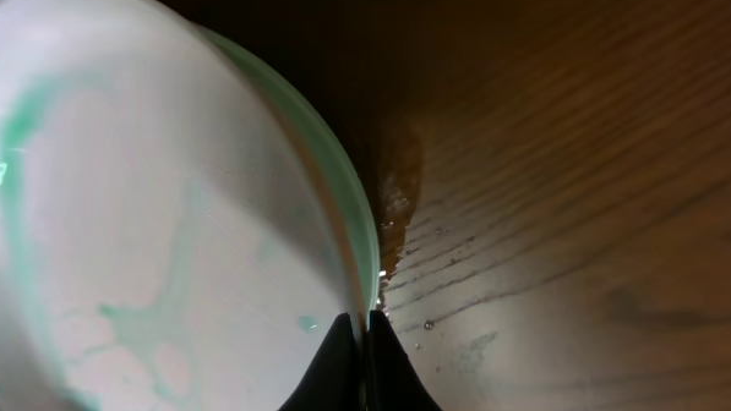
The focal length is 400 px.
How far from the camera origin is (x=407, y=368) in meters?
0.074

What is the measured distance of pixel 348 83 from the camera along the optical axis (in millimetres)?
144

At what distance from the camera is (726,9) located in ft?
0.423

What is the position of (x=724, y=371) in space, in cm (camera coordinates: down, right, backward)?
(6.9, 14.9, -17.0)

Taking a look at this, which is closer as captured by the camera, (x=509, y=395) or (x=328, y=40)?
(x=328, y=40)

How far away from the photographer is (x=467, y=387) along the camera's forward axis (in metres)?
0.185

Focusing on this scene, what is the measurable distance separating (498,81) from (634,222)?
2.99 inches

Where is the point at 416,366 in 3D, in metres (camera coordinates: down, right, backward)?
(0.074, 0.023, -0.183)

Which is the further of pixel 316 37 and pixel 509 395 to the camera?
pixel 509 395

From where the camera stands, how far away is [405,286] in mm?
170

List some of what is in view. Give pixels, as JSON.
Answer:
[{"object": "top plate", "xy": [149, 226]}]

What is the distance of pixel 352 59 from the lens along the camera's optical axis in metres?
0.141

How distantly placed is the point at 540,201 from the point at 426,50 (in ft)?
0.234

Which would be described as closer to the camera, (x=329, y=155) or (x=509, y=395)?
(x=329, y=155)

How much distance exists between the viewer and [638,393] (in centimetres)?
17.6

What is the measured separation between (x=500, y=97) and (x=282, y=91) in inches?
3.07

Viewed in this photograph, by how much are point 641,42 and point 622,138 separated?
32 millimetres

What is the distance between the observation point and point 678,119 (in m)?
0.140
